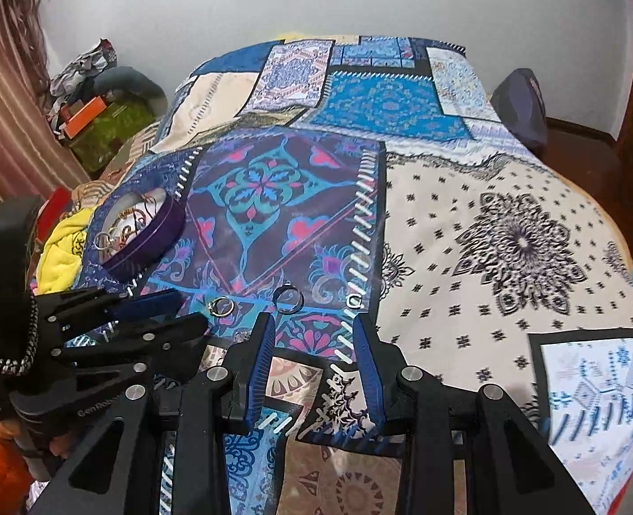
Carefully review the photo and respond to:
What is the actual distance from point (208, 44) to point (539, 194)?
1616 millimetres

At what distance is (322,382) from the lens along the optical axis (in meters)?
0.159

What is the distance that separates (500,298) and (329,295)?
115 mm

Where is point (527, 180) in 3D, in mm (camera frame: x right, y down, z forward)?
(177, -63, 174)

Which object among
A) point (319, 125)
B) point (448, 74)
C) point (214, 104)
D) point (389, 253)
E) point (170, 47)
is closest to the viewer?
point (389, 253)

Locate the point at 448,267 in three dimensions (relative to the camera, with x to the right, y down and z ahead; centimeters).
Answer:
(8.4, 0.7, 16.0)

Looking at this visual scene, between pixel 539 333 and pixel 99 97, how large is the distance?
1807 mm

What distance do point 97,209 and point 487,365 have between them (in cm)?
47.1

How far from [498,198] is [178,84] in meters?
1.793

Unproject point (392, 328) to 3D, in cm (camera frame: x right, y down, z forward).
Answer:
(4.6, 4.3, 15.8)

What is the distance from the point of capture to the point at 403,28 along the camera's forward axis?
36.05 inches

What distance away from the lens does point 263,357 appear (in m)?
0.094

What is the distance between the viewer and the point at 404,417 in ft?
0.207

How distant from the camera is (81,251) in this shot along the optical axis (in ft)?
1.377

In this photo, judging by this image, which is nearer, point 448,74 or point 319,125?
point 319,125

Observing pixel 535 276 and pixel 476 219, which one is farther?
pixel 476 219

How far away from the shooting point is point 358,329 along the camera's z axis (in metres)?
0.111

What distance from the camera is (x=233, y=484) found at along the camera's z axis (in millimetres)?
118

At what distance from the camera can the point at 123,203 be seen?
0.835ft

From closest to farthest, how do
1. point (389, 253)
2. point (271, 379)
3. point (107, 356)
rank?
point (107, 356) → point (271, 379) → point (389, 253)

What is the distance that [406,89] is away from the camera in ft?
1.482

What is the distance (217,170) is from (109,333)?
0.191 meters
